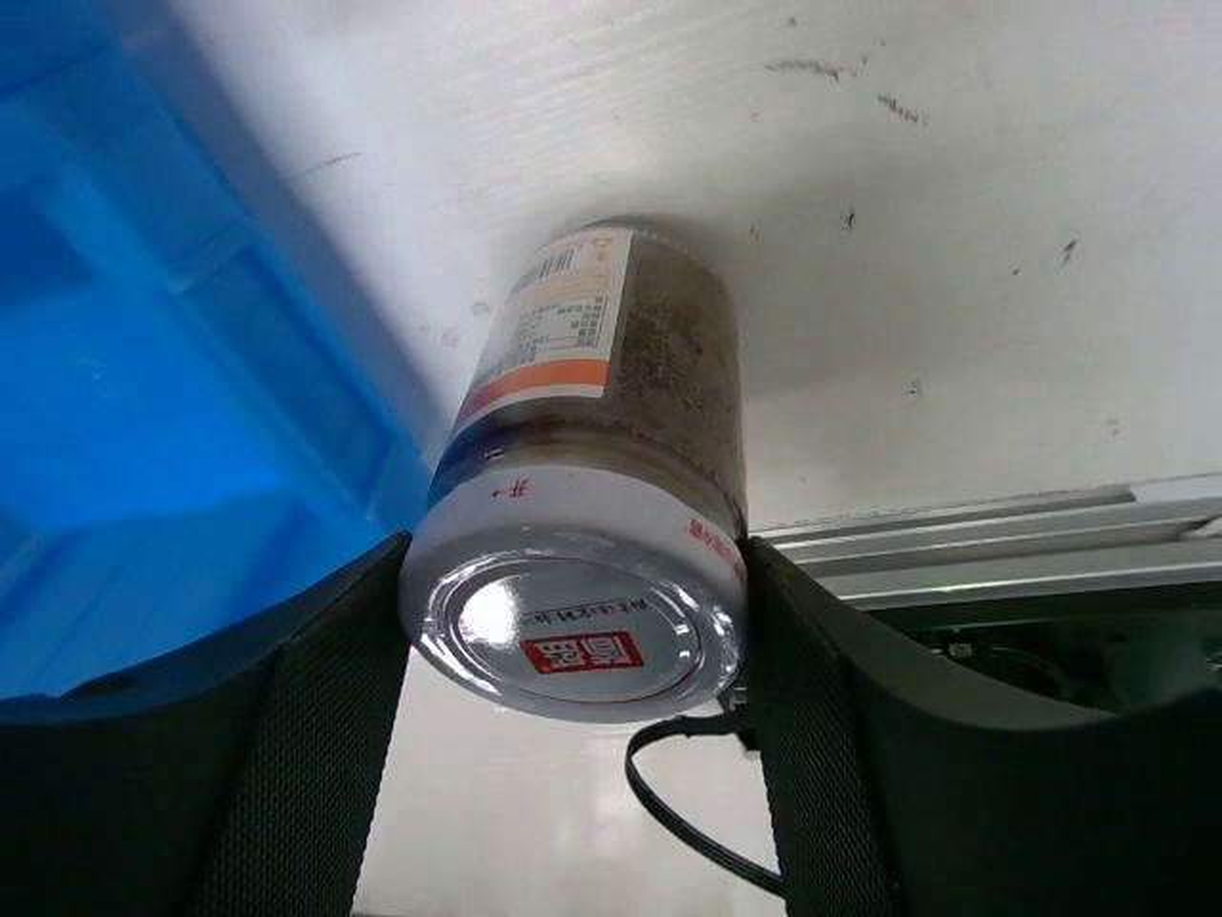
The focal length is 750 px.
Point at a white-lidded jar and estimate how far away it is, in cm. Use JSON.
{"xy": [575, 577], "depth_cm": 11.7}
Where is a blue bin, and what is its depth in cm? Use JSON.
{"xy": [201, 457], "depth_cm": 27.2}
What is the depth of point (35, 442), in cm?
28.1
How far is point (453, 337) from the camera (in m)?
0.220
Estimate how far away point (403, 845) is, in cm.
57.2
